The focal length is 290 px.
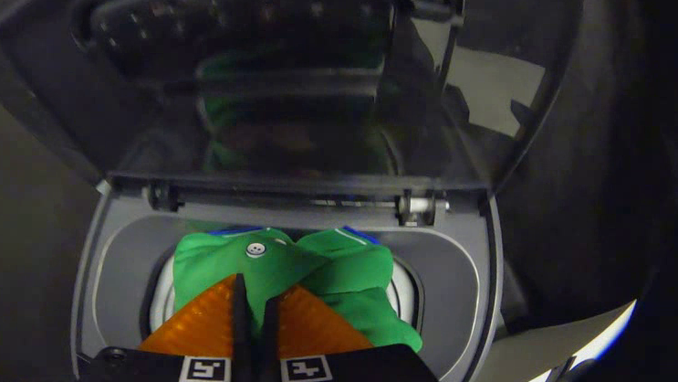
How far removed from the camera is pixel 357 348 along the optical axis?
0.292 feet

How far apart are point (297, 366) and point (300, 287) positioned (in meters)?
0.06

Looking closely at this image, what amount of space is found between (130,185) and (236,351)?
0.868ft

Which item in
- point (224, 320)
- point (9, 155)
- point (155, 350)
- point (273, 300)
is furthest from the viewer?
point (9, 155)

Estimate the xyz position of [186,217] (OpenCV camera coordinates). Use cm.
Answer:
(-14.0, 3.3, 24.9)

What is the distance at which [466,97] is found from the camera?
6.21 inches

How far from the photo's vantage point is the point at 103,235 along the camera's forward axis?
0.24 metres

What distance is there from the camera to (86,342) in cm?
18.1

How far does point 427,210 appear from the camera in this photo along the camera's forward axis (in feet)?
0.82

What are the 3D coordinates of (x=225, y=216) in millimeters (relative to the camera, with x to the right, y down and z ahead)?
(-101, 28, 253)

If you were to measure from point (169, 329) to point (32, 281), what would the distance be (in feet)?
0.87

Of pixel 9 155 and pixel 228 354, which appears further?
pixel 9 155

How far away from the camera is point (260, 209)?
0.26 m

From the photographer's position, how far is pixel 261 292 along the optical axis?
127 mm

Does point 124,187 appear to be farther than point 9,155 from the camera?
Yes

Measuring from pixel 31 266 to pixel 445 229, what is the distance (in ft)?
1.37

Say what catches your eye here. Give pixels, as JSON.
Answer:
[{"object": "green garment", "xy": [347, 276]}, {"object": "white button", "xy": [256, 249]}, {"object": "washing machine", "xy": [452, 286]}]

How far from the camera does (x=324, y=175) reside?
22.8cm
